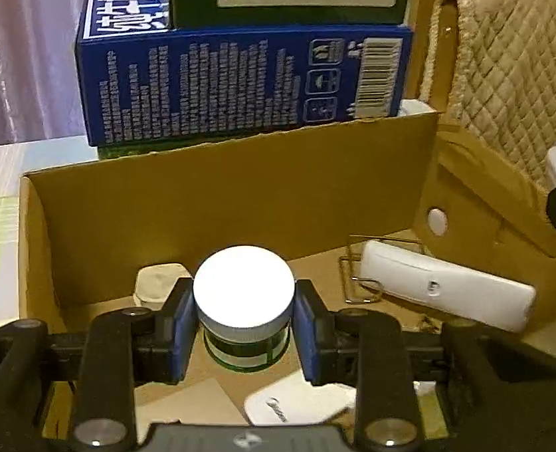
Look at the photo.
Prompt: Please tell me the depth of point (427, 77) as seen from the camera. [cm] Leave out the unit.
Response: 68.5

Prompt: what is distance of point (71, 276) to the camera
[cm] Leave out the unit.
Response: 34.3

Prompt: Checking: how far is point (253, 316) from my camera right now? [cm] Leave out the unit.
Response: 13.7

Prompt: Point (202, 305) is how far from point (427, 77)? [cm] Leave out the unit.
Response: 64.2

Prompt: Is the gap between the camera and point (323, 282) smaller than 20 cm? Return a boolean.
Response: false

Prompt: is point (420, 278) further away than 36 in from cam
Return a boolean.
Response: false

